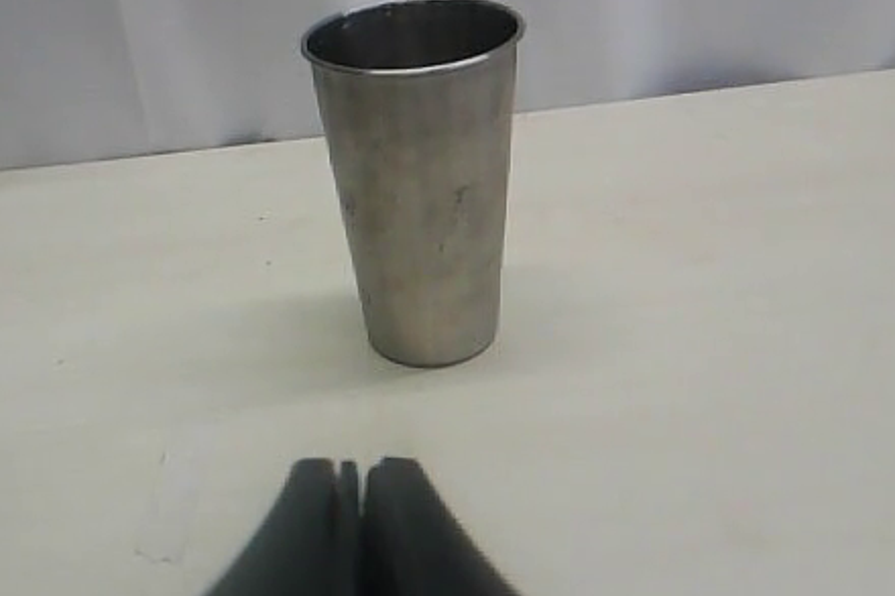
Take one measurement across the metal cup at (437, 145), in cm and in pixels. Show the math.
Actual size ~ 16.0 cm
Endpoints: (404, 0), (484, 349)
Size in the image = sqrt((484 - 404)**2 + (349 - 0)**2) = 358 px
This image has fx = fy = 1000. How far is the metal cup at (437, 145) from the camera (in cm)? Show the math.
Depth = focal length * actual size / size in the image = 1000 * 16.0 / 358 = 44.7 cm
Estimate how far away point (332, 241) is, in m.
0.563
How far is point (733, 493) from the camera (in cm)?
36.9
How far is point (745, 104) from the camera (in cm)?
66.3
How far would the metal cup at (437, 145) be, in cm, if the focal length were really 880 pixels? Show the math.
Depth = focal length * actual size / size in the image = 880 * 16.0 / 358 = 39.3 cm
